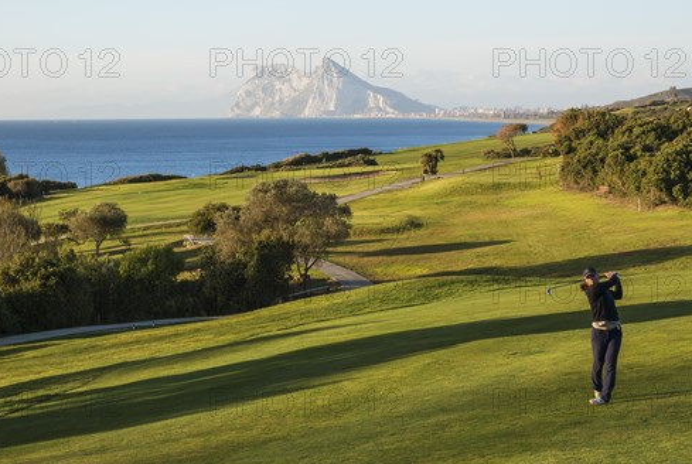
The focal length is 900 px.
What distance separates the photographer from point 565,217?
79.1 m

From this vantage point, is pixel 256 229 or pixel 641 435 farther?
pixel 256 229

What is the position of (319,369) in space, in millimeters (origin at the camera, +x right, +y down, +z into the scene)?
(-688, 3531, 23191)

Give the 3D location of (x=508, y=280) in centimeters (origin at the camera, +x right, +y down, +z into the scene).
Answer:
(830, 249, 4609)

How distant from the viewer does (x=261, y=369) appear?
24.7 metres

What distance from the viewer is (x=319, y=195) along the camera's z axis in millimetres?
65844

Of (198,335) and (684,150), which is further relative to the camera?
(684,150)

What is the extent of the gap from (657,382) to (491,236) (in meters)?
57.0

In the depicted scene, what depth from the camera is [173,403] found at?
2166cm

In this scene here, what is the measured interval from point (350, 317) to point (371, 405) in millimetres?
19023

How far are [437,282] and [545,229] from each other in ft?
102

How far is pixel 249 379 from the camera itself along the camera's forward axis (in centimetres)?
2331

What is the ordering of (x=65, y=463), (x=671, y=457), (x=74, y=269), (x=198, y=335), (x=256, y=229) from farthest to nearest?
(x=256, y=229), (x=74, y=269), (x=198, y=335), (x=65, y=463), (x=671, y=457)

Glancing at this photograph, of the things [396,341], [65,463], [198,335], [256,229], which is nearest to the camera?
[65,463]

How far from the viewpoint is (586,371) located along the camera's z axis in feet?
60.8

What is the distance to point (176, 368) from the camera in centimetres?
2743

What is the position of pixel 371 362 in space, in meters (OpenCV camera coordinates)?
(0.65, 3.34, 23.14)

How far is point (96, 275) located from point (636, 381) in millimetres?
40452

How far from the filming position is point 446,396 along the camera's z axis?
17.8 m

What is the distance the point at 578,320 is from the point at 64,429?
572 inches

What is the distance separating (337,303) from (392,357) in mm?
19062

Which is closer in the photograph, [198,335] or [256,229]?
[198,335]

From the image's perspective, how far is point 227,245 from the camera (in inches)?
2320
